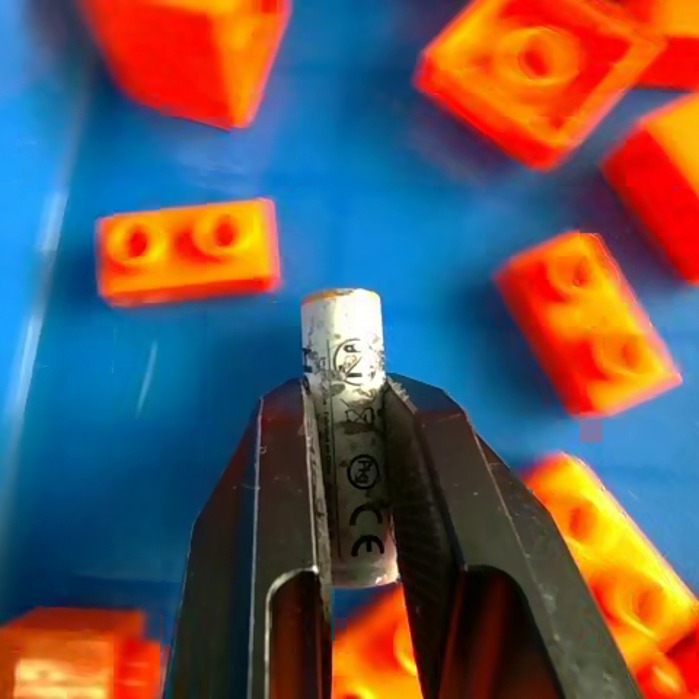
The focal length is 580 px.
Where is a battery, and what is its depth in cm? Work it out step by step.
Pixel: (345, 421)
Edge pixels: (339, 290), (361, 587)
Span in the image = √((361 − 339)² + (587 − 290)²) = 298 px
Real span ≈ 4.9 cm
Distance from the camera = focal length × real span / span in the image = 580 × 4.9 / 298 = 9.5 cm
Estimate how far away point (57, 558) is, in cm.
11.3
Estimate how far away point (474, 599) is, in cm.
6.1
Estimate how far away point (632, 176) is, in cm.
12.1
